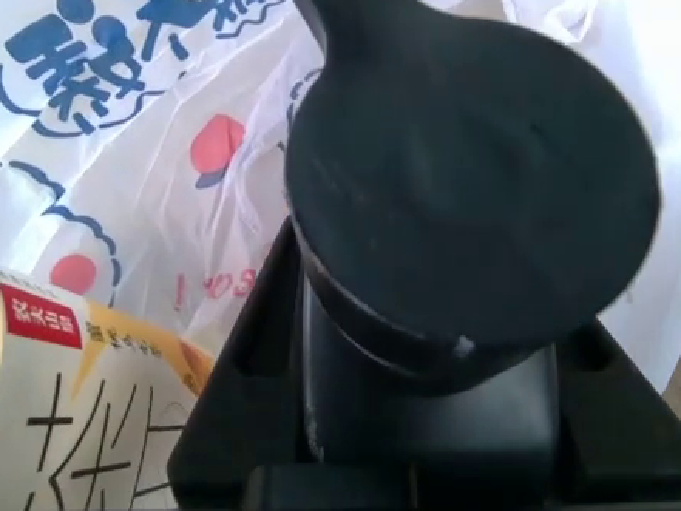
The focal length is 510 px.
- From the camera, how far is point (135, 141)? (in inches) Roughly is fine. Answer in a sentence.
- The z-distance from the camera to point (135, 141) is 7 inches.
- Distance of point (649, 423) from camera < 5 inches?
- Yes
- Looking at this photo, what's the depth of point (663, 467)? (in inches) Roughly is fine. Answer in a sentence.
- Looking through the camera, point (663, 467) is about 3 inches away.
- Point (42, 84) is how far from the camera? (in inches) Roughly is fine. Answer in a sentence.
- Point (42, 84) is at a depth of 6 inches.
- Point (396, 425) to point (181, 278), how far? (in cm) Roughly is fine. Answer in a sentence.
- The distance separating point (396, 425) and point (181, 278) is roughly 13 centimeters.
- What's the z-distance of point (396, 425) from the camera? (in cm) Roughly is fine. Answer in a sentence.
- Along the camera's viewing axis, point (396, 425) is 7 centimeters out.
